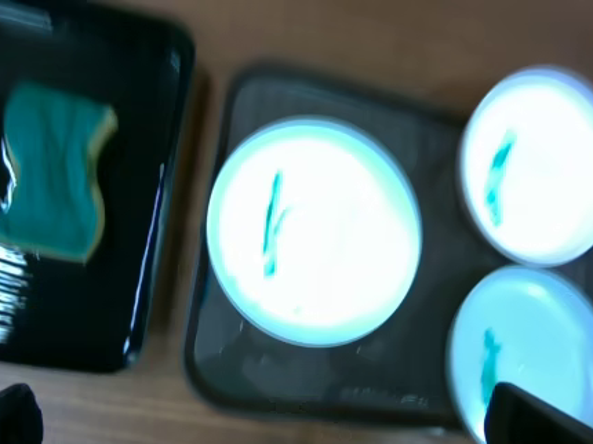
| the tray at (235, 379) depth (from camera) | 0.356 m |
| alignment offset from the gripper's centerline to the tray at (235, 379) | left by 0.022 m, down by 0.177 m |
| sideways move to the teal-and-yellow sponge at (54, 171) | left by 0.146 m |
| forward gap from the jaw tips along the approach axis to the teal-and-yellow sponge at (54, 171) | 0.232 m |
